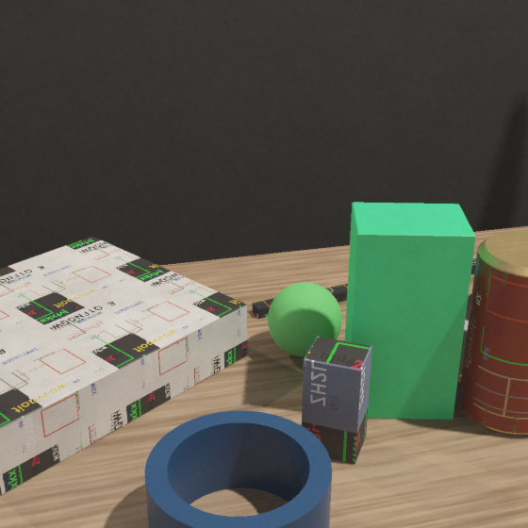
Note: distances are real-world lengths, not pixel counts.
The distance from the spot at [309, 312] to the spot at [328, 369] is 109 mm.
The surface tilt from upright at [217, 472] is 0 degrees.
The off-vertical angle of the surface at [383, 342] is 0 degrees.
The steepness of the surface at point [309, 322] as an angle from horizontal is 66 degrees.
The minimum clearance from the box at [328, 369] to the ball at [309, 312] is 67 mm.
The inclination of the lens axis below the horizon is 25 degrees.
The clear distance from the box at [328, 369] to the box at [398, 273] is 17 mm.
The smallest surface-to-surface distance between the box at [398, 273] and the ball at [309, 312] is 14 mm.
